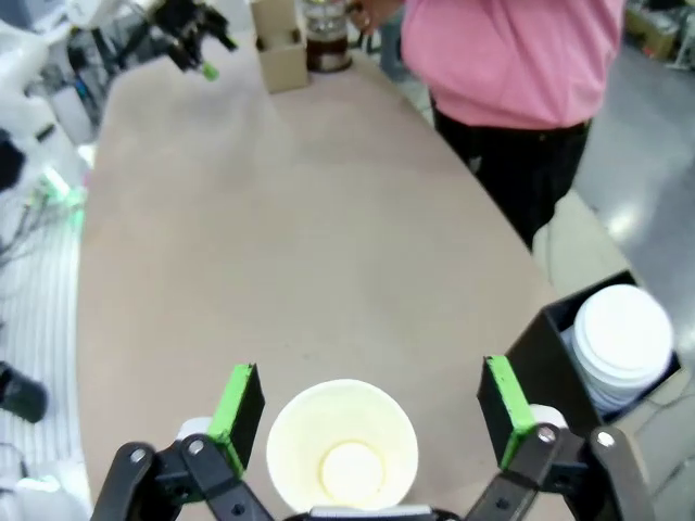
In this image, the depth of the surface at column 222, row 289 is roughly 465 millimetres.
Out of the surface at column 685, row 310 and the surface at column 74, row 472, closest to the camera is the surface at column 74, row 472.
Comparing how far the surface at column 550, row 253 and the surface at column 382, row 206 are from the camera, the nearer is the surface at column 382, row 206.
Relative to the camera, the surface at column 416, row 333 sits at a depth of 423 millimetres.
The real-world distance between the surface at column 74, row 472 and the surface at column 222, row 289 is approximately 390 millimetres.
